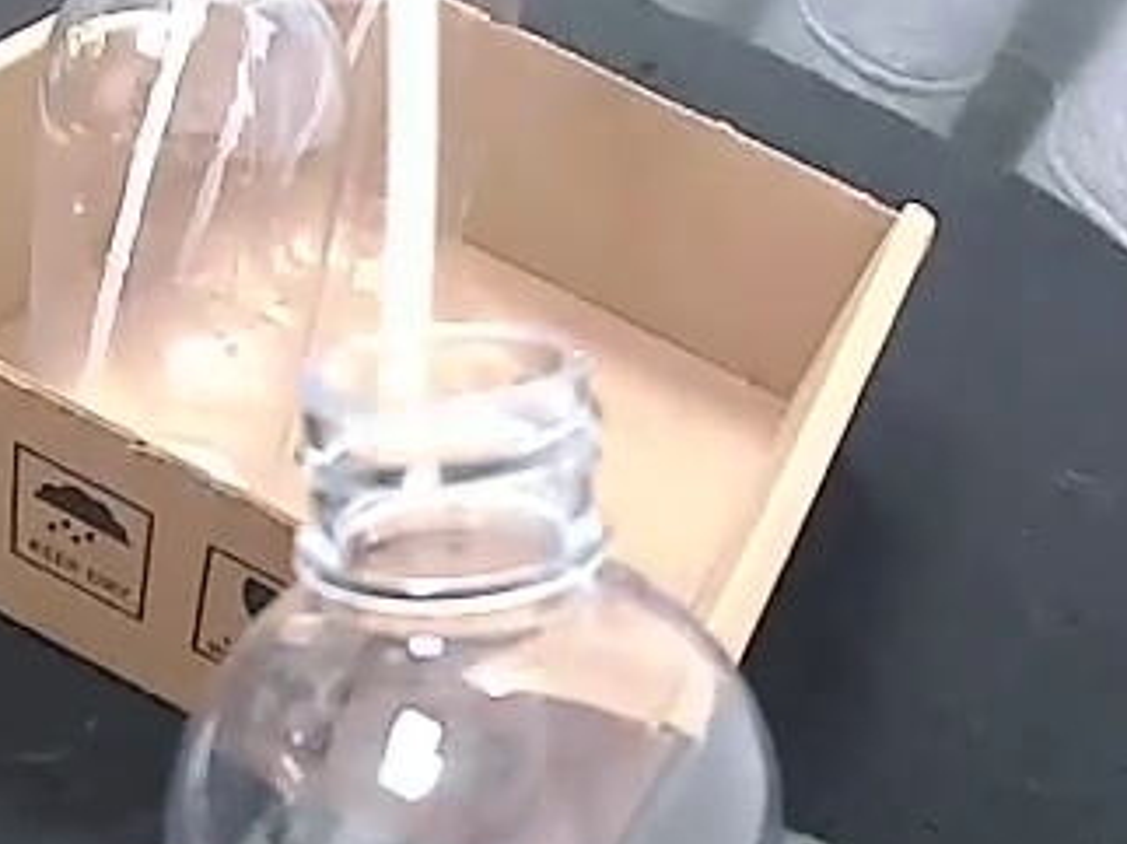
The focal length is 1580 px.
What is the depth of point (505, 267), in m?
0.333
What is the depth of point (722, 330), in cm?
32.6
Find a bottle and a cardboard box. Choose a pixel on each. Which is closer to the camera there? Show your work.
Bottle: at (194, 68), depth ≈ 20.0 cm
Cardboard box: at (722, 278), depth ≈ 31.9 cm
Depths: 20.0 < 31.9
Closer to the camera: bottle
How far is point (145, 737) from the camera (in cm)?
23.8
